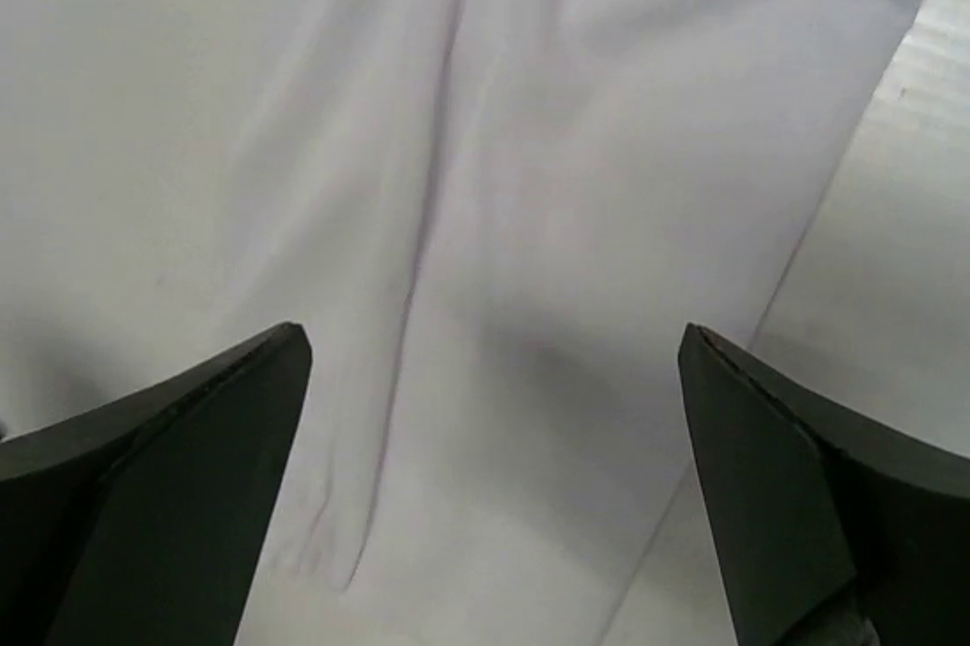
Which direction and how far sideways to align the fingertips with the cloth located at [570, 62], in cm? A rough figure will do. From here, 2 cm to the right.
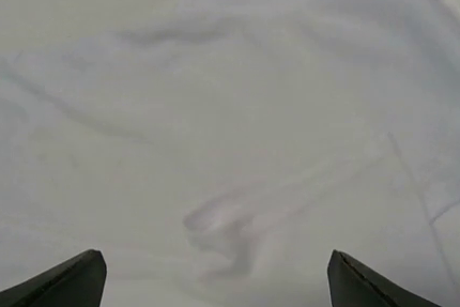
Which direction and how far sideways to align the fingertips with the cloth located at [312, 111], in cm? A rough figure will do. From here, 6 cm to the right.
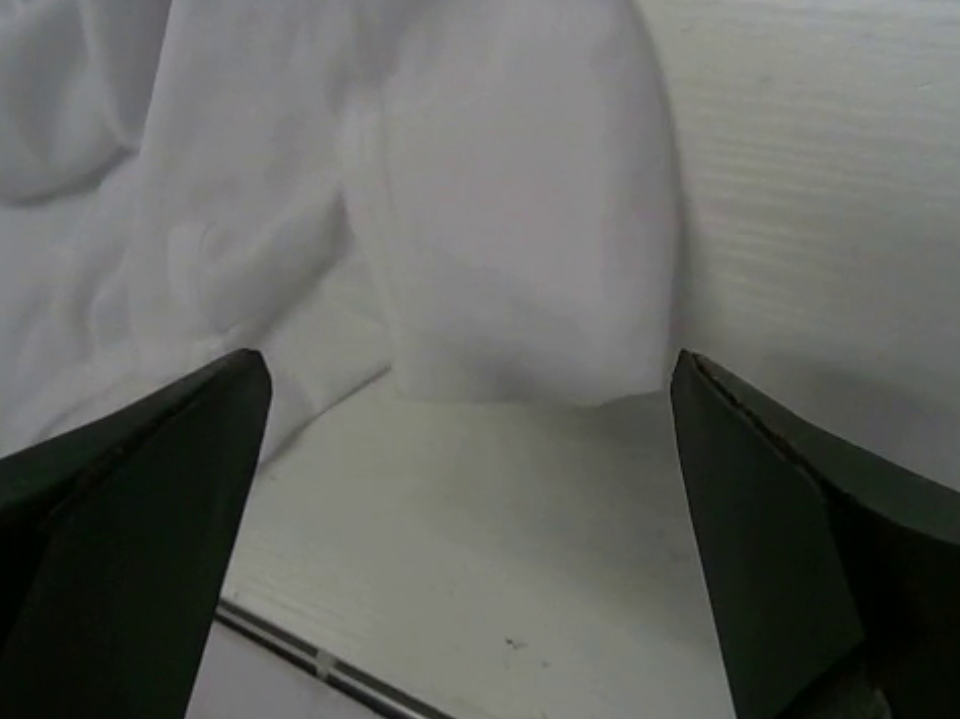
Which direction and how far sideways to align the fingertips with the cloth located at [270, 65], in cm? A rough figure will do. From here, 7 cm to the left.
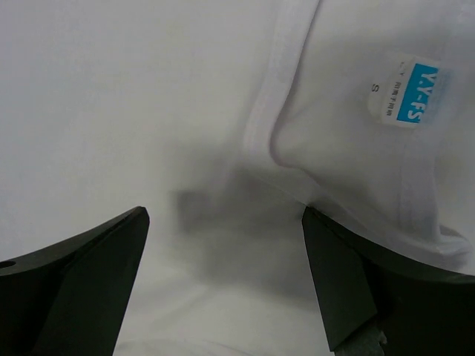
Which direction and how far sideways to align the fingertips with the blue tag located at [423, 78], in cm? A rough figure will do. From here, 8 cm to the right.
